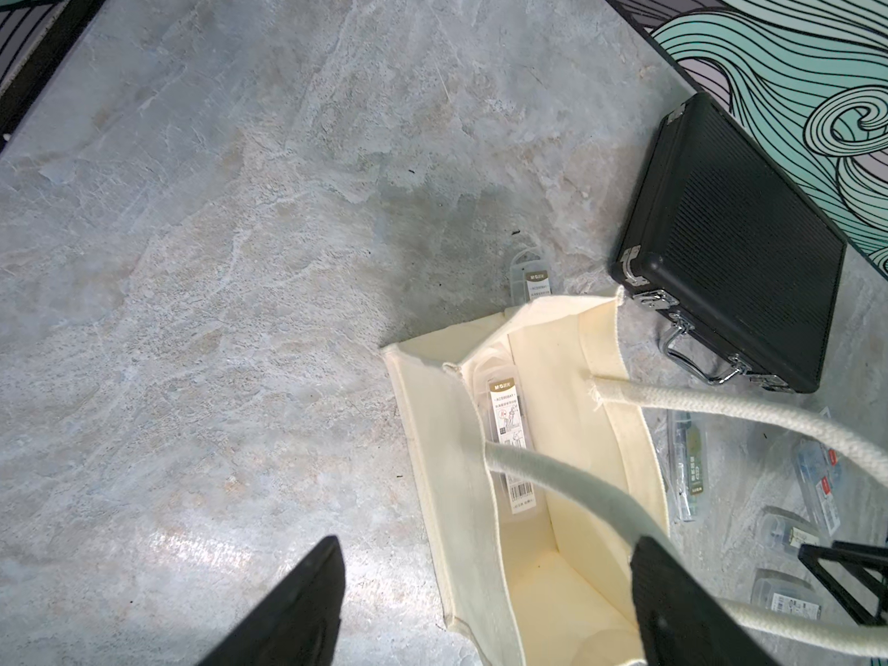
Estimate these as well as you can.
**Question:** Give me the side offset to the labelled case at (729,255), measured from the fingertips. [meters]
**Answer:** About 0.266m right.

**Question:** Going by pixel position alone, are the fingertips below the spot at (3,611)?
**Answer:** No.

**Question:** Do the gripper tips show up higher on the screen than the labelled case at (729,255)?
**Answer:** No.

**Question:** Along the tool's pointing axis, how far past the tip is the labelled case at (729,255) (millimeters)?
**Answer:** 346mm forward.

